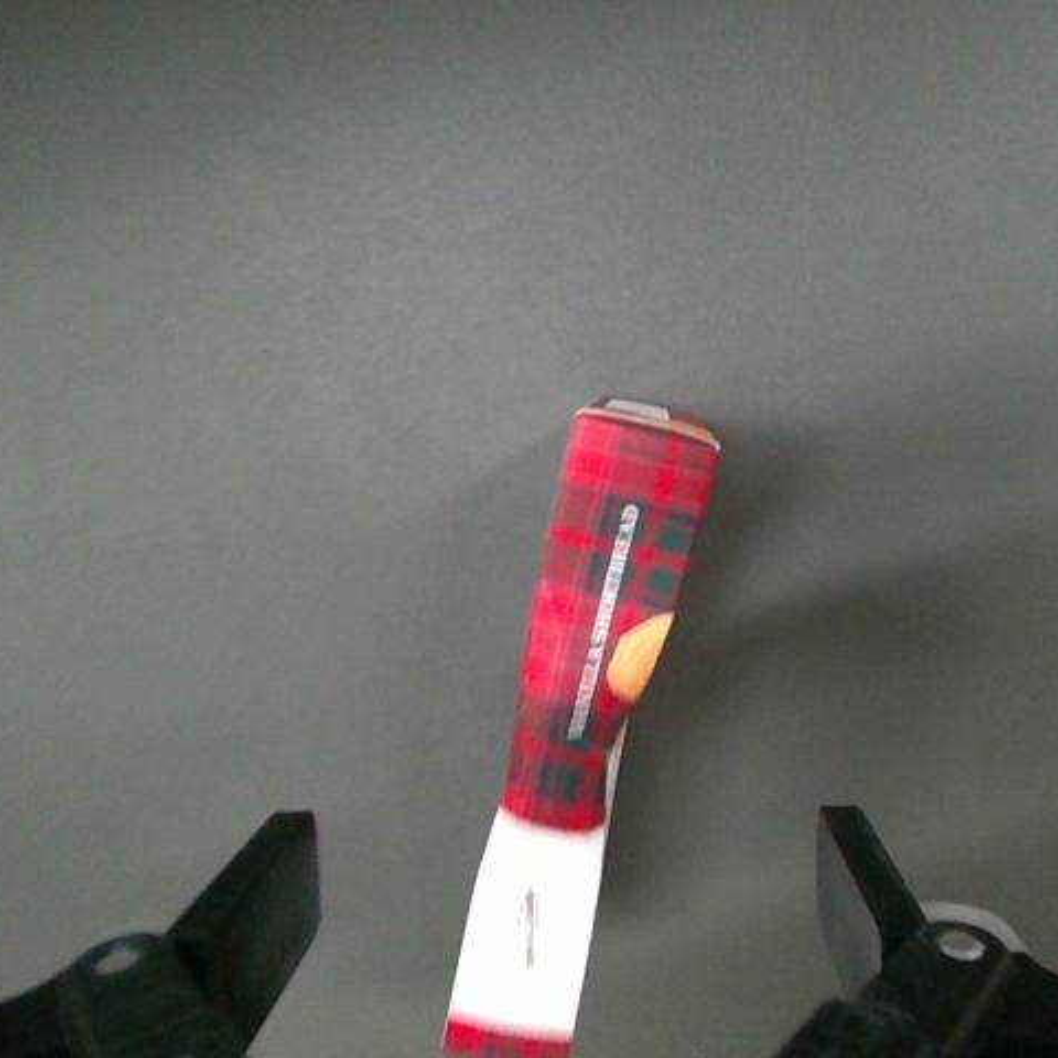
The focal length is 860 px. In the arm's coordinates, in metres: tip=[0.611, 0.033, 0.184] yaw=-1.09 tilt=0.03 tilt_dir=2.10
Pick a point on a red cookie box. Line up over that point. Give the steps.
Red cookie box: pixel (591, 706)
Going straight down, the gripper lands at: (587, 684)
Offset right in the picture ≈ 0.001 m
Offset up in the picture ≈ -0.006 m
Picture right, in the arm's axes = (cos(yaw), sin(yaw)) = (cos(-1.09), sin(-1.09)) = (0.462, -0.887)
Picture up, in the arm's axes = (-sin(yaw), cos(yaw)) = (0.887, 0.462)
Move = offset right * picture right + offset up * picture up = 0.001 * (0.462, -0.887) + (-0.006) * (0.887, 0.462) = (-0.005, -0.004) m
Target = tip + move = (0.611, 0.033) + (-0.005, -0.004) = (0.606, 0.029) m
Length of the move = sqrt((-0.005)^2 + (-0.004)^2) = 0.006 m
Lined up to begin with (within 0.02 m)? 0.006 < 0.02, so yes
